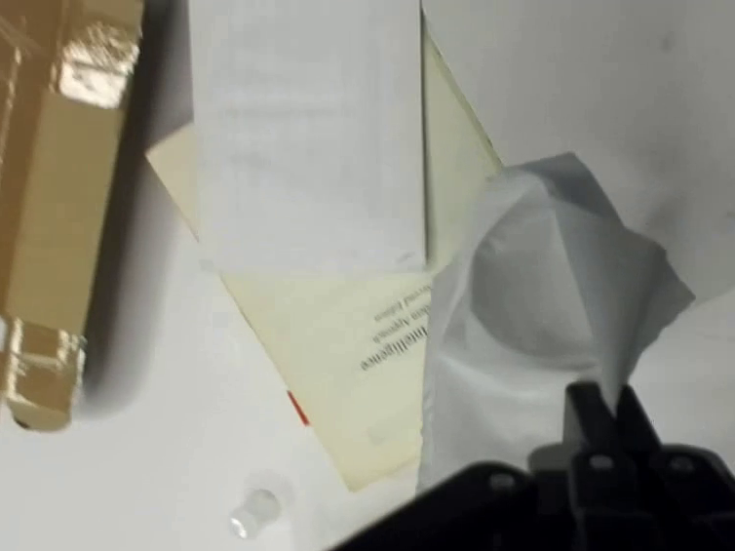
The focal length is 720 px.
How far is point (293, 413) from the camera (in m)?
0.48
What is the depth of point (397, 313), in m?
0.44
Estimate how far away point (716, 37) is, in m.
0.38
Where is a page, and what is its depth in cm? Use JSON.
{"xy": [338, 325], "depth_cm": 43.8}
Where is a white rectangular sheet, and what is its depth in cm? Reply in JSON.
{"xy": [308, 66], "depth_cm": 41.3}
